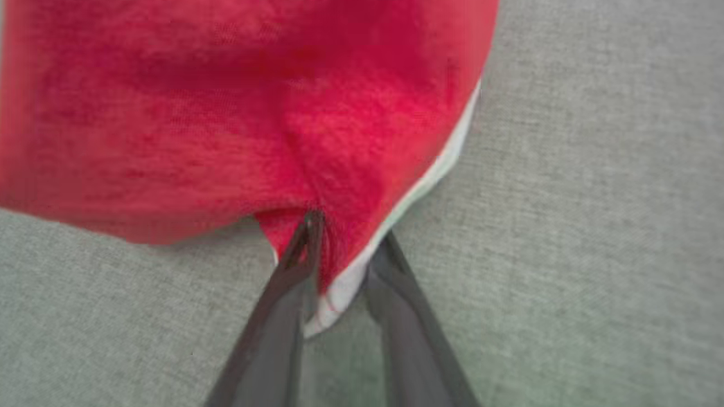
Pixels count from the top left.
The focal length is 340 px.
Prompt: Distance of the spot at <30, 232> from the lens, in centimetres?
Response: The depth is 11.7cm.

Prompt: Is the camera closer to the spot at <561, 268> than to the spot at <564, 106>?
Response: Yes.

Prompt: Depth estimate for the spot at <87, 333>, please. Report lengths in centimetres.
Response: I'd estimate 9.9cm.

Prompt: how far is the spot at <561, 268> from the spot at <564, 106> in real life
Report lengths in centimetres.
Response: It comes to 5.5cm.

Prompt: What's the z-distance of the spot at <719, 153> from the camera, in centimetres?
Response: Its depth is about 9.9cm.

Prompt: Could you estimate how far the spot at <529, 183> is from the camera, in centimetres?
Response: I'd estimate 10.1cm.

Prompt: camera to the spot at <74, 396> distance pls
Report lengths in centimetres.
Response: Around 9.1cm.

